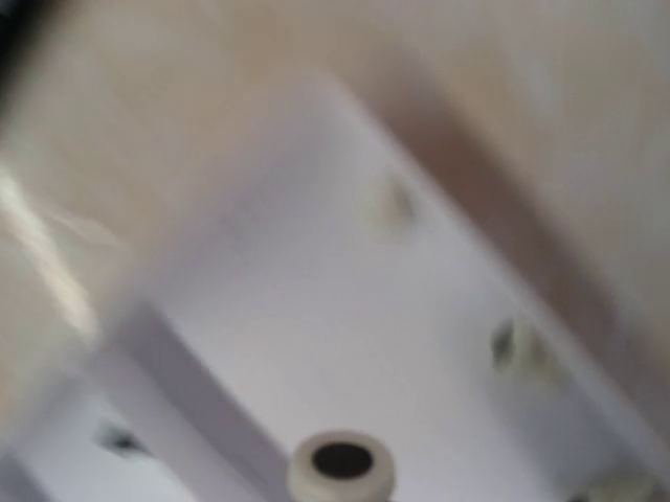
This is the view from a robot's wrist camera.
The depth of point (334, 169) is 0.17 metres.
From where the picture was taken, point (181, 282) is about 0.17 metres away.
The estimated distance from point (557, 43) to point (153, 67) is 0.14 metres.
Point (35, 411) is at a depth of 0.18 metres.
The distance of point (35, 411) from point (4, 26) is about 0.14 metres.
